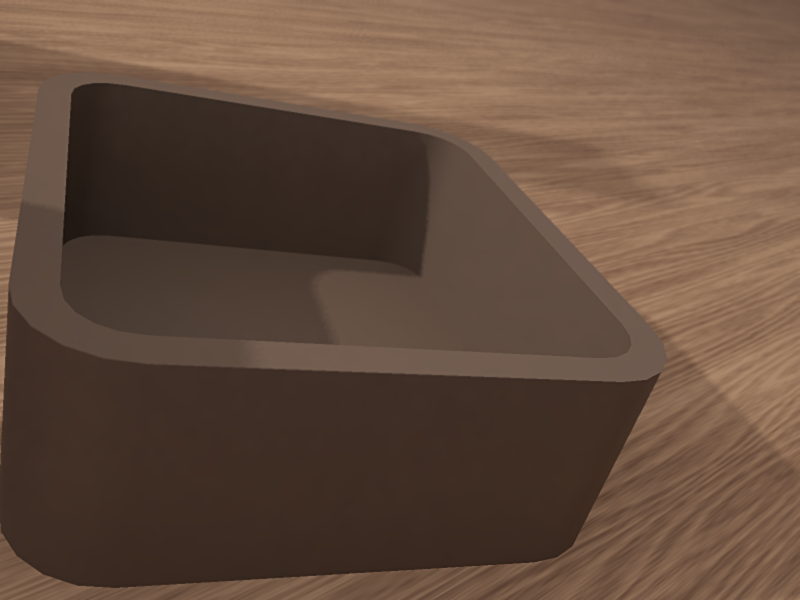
> What depth would a depth sensor at the camera report for the tray at <288, 419> in metres?
About 0.132 metres.
> How far away from the viewer does point <343, 410> sit in metres?
About 0.134 metres.
> Looking at this photo, is point <565, 162> or point <316, 34> farther from where the picture was taken?
Point <316, 34>.
> Based on this photo, what's the distance between point <565, 162> and the tray at <288, 419> in metres?
About 0.322 metres.
> Give me the range from the camera to point <225, 548>. In metres, please.
About 0.143 metres.
> How far does point <402, 313> lie from the point of view of this shot in metres?
About 0.241 metres.
